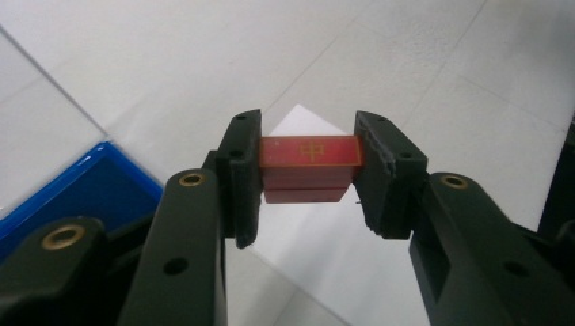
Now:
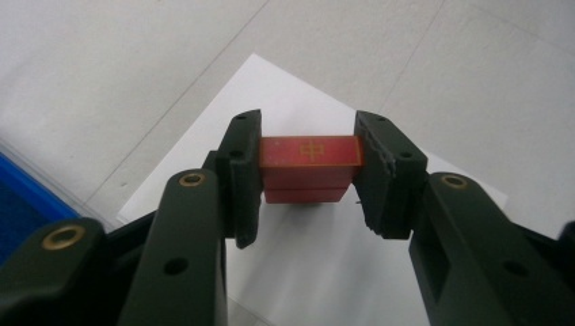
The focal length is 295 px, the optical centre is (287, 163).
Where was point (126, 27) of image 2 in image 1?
[207, 81]
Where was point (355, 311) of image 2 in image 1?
[368, 291]
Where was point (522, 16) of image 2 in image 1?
[497, 86]
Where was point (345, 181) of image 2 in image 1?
on the gripper
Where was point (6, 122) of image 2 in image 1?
[125, 144]
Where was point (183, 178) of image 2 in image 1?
on the gripper
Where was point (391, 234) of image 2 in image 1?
on the gripper
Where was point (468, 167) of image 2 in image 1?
hidden
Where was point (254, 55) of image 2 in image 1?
[298, 105]
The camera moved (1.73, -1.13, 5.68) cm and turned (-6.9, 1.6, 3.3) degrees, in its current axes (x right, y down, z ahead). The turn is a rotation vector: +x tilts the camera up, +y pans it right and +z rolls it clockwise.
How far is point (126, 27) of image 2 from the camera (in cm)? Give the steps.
Match in image 1: (207, 81)
Lens distortion: small
Corrected for the turn = (207, 81) rotated by (6.9, -1.6, -3.3) degrees = (189, 46)
Disparity in x = 189 - 126 = 63 px
Pixels from centre = 189 - 287 = -98 px
Depth = (focal length · move right - pixels from centre · move ahead) / disparity = (295 · 1.73 - (-98) · 5.68) / 63 = (510.35 - (-556.64)) / 63 = 1066.99 / 63 = 16.9 cm
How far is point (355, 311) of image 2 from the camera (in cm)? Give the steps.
Match in image 1: (368, 291)
Lens distortion: small
Corrected for the turn = (368, 291) rotated by (6.9, -1.6, -3.3) degrees = (362, 246)
Disparity in y = 246 - 311 = -65 px
Pixels from centre = 246 - 163 = 83 px
Depth = (focal length · move down - pixels from centre · move ahead) / disparity = (295 · (-1.13) - 83 · 5.68) / (-65) = (-333.35 - 471.44) / (-65) = -804.79 / (-65) = 12.4 cm
